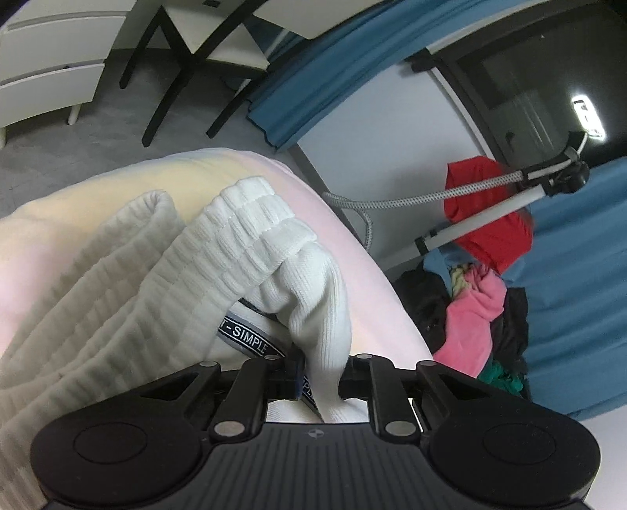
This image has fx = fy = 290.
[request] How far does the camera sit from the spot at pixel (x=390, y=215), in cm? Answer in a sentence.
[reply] The estimated depth of the spot at pixel (x=390, y=215) from the camera is 140.3 centimetres.
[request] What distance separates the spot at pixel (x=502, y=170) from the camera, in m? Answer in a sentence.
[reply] The estimated depth of the spot at pixel (x=502, y=170) from the camera is 0.833 metres.
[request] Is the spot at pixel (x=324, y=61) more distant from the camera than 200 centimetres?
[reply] no
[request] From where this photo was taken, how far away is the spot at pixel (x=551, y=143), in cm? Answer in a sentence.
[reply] The z-distance from the camera to the spot at pixel (x=551, y=143) is 95.5 centimetres.
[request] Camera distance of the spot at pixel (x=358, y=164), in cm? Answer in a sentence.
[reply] From the lens, the spot at pixel (x=358, y=164) is about 138.9 centimetres away.
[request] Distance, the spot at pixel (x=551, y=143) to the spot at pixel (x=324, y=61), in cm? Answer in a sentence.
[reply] Measured point to point, the spot at pixel (x=551, y=143) and the spot at pixel (x=324, y=61) are 115.1 centimetres apart.
